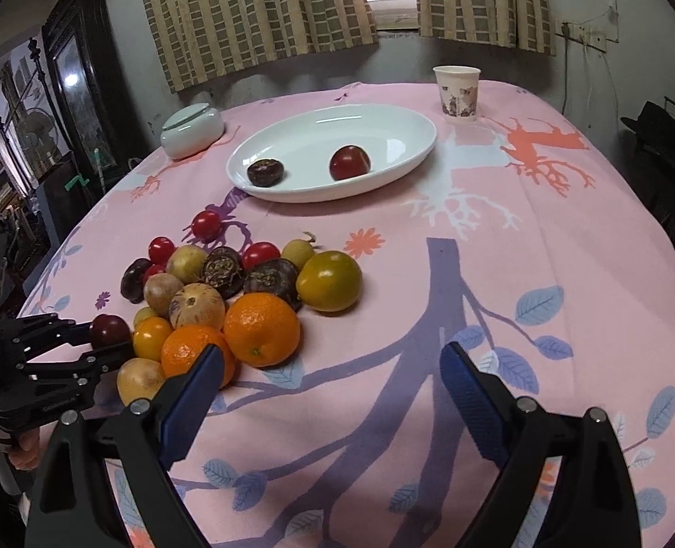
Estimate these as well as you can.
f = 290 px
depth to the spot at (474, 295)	17.5 centimetres
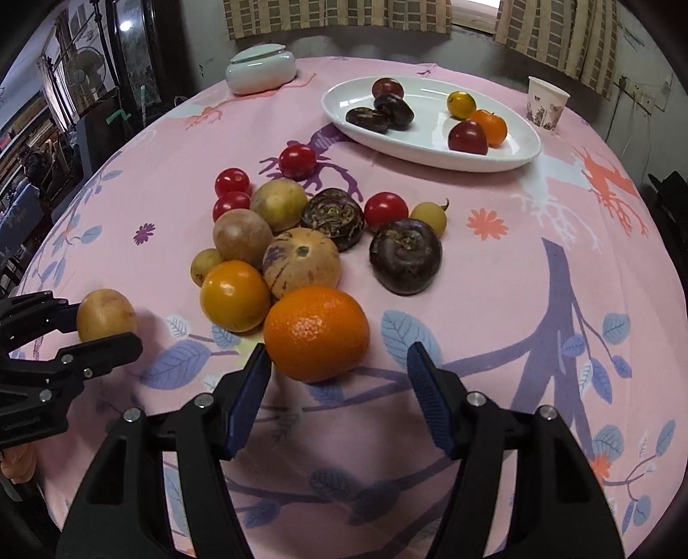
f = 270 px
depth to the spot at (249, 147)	25.0 centimetres
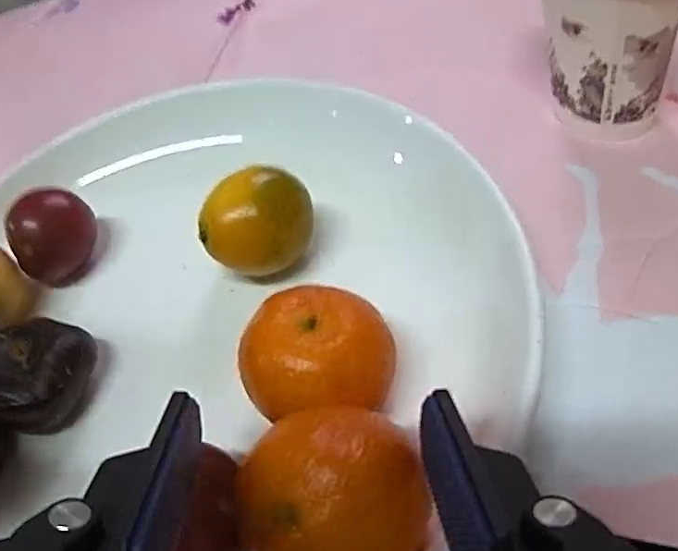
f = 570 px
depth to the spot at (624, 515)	13.7 centimetres
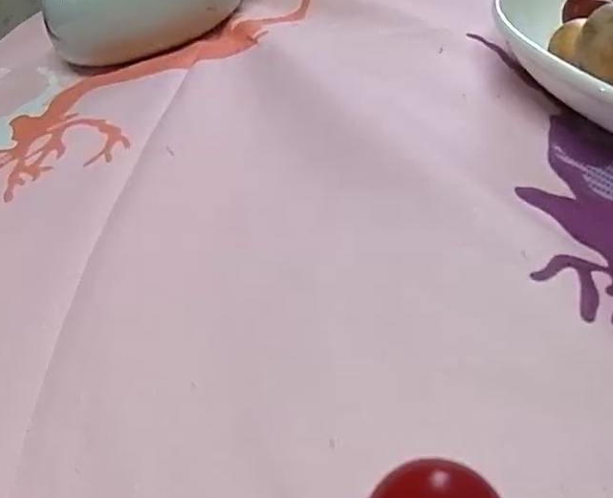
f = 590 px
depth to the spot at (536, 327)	15.0 centimetres
